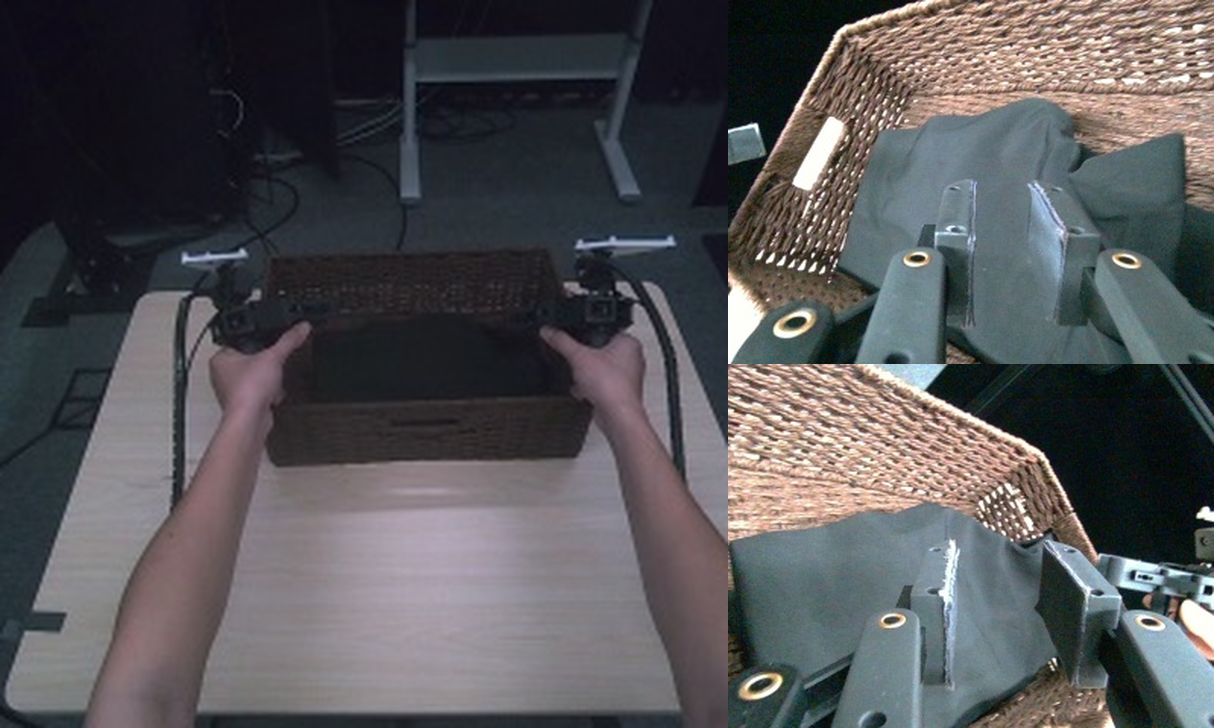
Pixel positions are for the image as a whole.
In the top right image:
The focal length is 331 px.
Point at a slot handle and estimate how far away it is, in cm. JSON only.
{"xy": [816, 154], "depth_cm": 35.4}
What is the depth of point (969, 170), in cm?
23.7
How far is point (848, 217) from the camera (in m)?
0.374
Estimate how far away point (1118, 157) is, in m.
0.138
